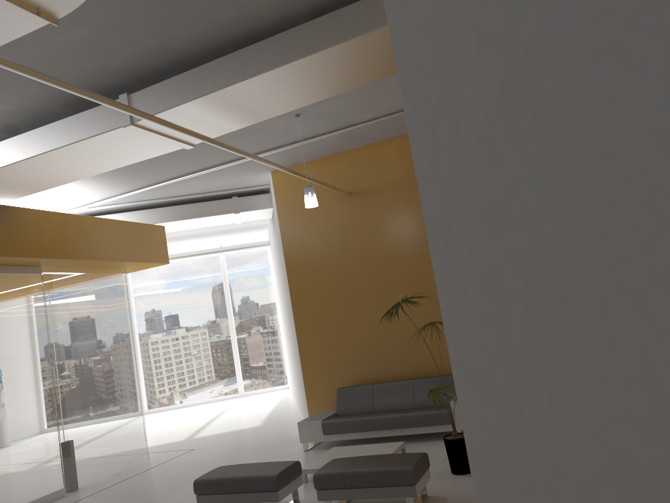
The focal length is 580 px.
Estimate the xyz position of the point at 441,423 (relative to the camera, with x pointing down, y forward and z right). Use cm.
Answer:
(227, 767, 141)

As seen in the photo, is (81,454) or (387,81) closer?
(387,81)

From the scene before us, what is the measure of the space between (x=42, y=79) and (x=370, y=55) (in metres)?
2.67

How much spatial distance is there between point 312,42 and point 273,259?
33.8ft

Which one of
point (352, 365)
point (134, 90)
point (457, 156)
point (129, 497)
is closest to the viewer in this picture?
point (457, 156)

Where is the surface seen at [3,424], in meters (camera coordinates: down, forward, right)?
(2.24, 7.53, -4.30)

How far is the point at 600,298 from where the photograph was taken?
0.96 m

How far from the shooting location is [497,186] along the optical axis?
128 centimetres

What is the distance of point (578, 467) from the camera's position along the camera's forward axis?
3.65 ft

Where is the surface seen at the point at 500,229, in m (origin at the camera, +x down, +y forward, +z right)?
(-0.05, 1.30, 0.37)

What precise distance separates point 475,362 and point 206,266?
16660 mm

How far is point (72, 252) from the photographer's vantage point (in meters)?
8.49

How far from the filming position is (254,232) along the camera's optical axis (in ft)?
51.8

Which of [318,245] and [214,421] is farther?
[214,421]

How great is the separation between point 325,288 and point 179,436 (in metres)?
4.88

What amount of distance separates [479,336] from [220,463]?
7.95 meters

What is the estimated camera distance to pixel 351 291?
30.8 feet

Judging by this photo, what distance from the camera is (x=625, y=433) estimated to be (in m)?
0.95

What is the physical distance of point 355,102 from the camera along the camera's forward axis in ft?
24.5

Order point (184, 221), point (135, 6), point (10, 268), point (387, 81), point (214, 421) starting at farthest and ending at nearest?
point (214, 421), point (184, 221), point (10, 268), point (387, 81), point (135, 6)

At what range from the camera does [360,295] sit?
9.33 meters

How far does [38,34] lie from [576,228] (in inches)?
198

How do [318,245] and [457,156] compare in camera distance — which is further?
[318,245]
